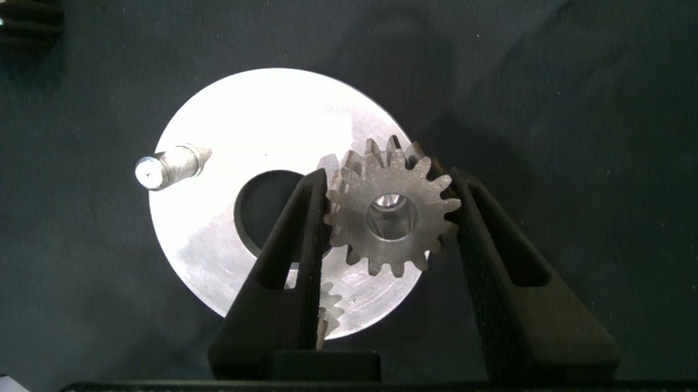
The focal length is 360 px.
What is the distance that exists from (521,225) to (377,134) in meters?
0.078

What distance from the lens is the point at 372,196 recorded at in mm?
102

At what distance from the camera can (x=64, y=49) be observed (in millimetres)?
161

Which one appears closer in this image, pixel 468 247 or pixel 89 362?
pixel 468 247

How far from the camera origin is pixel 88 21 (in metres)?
0.156

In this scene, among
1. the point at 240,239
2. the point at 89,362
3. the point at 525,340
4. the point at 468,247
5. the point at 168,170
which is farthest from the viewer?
the point at 89,362

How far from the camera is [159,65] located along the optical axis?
158mm

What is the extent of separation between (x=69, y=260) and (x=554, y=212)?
10.12 inches

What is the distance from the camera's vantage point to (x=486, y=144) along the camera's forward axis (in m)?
0.151

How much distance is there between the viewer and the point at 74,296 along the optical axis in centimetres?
20.8

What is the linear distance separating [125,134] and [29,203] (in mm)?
76

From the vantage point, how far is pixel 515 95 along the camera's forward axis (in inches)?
5.66

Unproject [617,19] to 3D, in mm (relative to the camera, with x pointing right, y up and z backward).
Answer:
(99, 66, -131)

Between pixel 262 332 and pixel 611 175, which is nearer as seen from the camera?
pixel 262 332

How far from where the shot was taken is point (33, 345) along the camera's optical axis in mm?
224

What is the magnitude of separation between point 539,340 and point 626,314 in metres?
0.144

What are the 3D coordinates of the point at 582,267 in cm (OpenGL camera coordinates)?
(10.6, -3.3, -16.3)

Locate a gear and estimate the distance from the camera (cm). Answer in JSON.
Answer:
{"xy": [389, 213], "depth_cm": 11.3}
